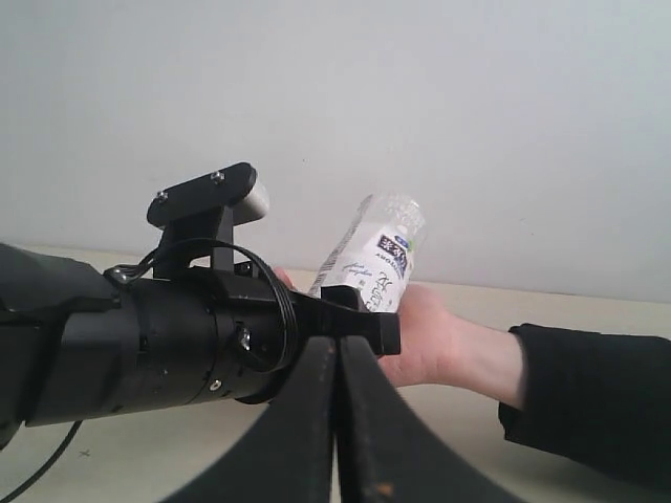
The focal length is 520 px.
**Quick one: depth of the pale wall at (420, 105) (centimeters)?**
62.7 cm

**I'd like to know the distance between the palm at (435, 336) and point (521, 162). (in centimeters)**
35.9 cm

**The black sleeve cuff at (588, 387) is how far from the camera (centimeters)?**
32.7 cm

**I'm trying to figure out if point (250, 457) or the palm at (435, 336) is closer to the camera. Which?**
Point (250, 457)

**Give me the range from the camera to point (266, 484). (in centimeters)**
6.3 cm

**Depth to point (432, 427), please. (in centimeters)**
45.1 cm

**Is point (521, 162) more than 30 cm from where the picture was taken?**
Yes

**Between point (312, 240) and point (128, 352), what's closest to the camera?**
Point (128, 352)

